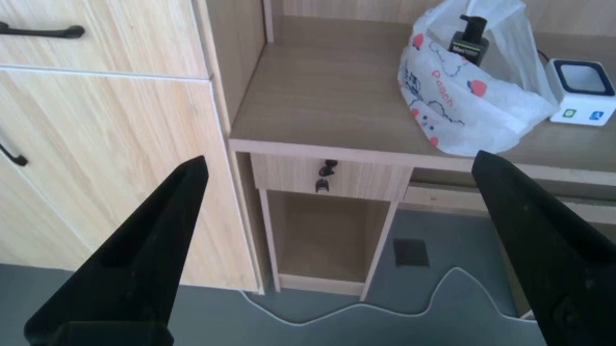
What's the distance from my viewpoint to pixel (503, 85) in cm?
47.7 centimetres
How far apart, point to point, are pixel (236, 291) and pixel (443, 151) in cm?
74.4 centimetres
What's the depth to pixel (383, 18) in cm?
78.3 centimetres
